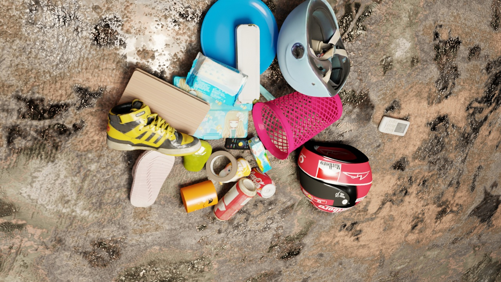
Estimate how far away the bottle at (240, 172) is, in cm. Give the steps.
Opposite edges: (219, 182), (251, 167)
True size ≈ 11.1 cm
Size in the image = √((251 - 219)² + (182 - 167)²) = 35 px
Focal length ≈ 360 px
Depth = focal length · true size / size in the image = 360 · 11.1 / 35 = 114.2 cm
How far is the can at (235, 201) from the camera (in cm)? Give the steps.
Opposite edges: (216, 218), (253, 181)
True size ≈ 16.4 cm
Size in the image = √((253 - 216)² + (218 - 181)²) = 52 px
Depth = focal length · true size / size in the image = 360 · 16.4 / 52 = 113.5 cm
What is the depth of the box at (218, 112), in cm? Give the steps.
Opposite edges: (173, 77), (251, 109)
True size ≈ 23.8 cm
Size in the image = √((251 - 173)² + (109 - 77)²) = 84 px
Depth = focal length · true size / size in the image = 360 · 23.8 / 84 = 102.0 cm
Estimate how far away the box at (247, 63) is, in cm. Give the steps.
Opposite edges: (248, 23), (248, 103)
True size ≈ 21.3 cm
Size in the image = 103 - 23 = 80 px
Depth = focal length · true size / size in the image = 360 · 21.3 / 80 = 95.8 cm
